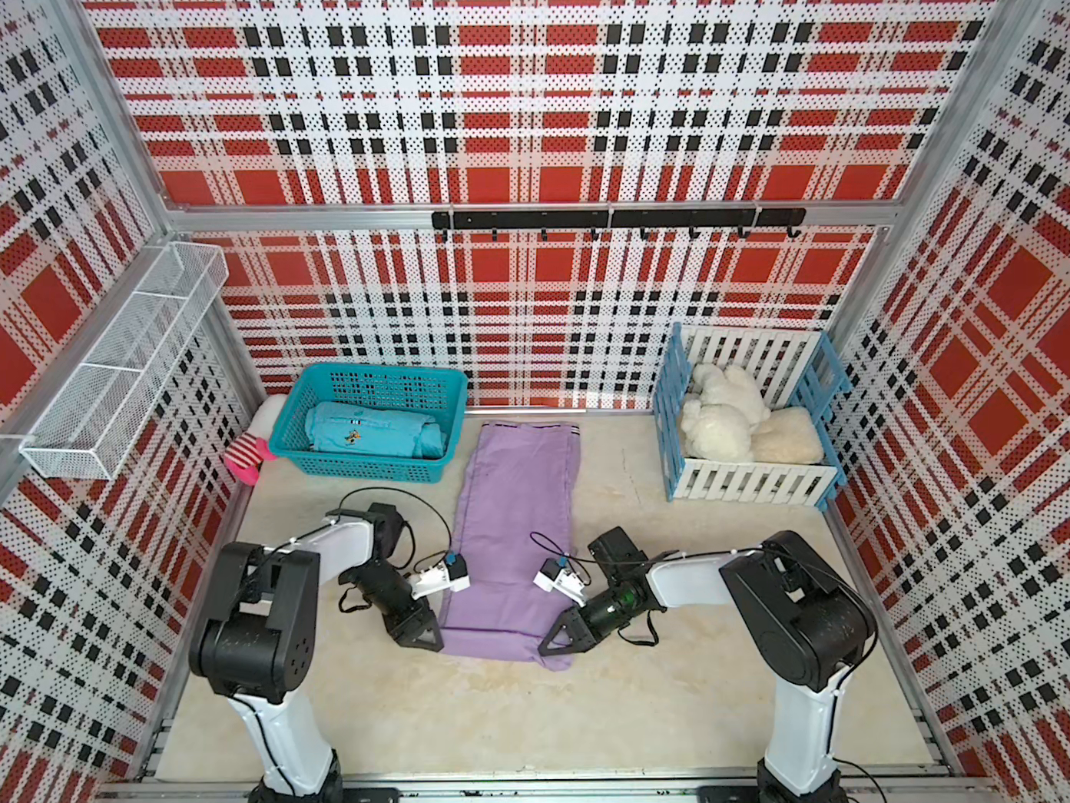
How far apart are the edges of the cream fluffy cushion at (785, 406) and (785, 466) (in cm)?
13.8
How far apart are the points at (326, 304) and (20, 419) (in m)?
0.553
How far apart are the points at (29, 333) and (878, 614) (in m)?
1.331
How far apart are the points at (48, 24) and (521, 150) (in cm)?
61.6
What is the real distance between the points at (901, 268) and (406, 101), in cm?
84.7
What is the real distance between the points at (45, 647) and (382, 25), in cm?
89.4
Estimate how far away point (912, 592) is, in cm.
92.9
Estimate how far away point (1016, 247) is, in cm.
73.7
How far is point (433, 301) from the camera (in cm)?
108.4
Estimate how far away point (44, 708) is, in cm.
69.1
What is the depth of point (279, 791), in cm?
63.5
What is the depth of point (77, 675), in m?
0.742
